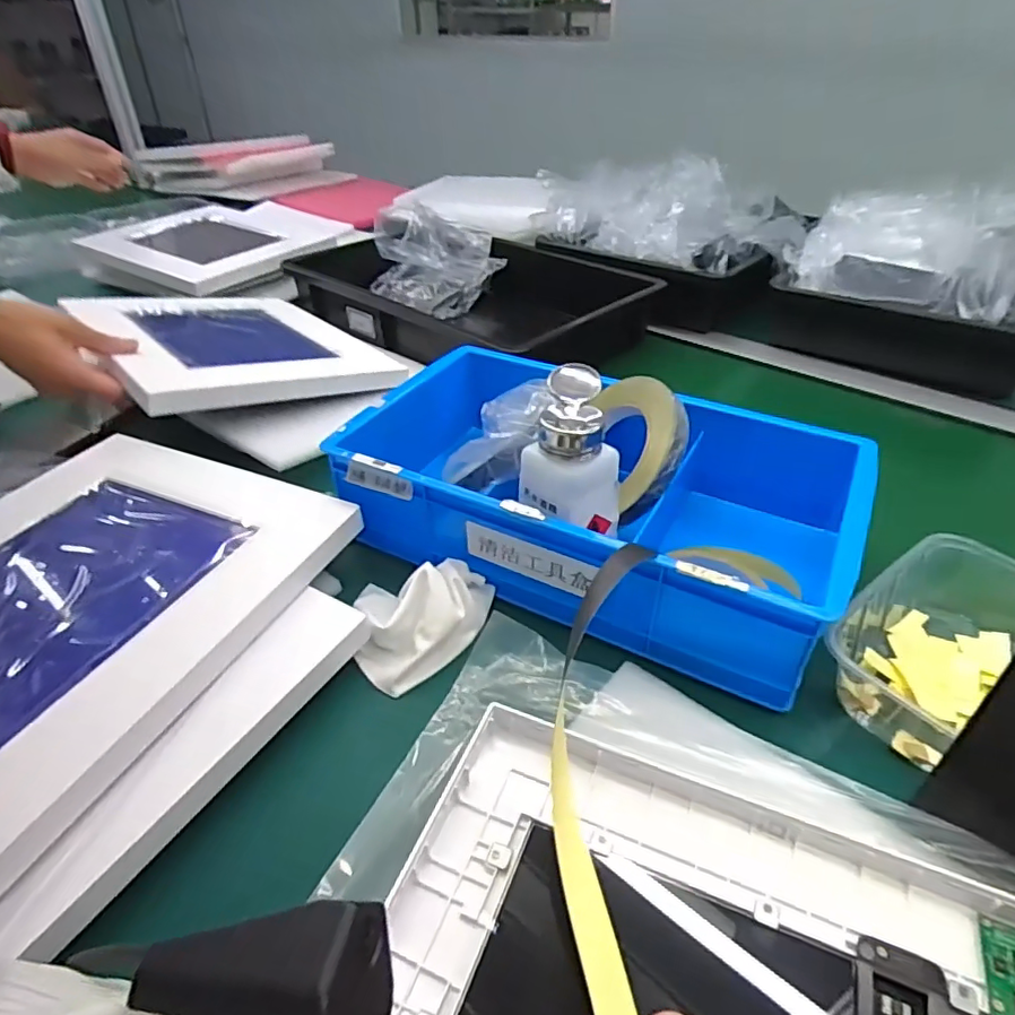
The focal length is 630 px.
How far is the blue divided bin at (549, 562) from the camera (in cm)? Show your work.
Endpoints: (360, 414), (847, 607)
Real size: about 39.9 cm
Size in the image = sqrt((847 - 360)^2 + (607 - 414)^2) = 524 px
Depth = focal length * real size / size in the image = 630 * 39.9 / 524 = 48.0 cm
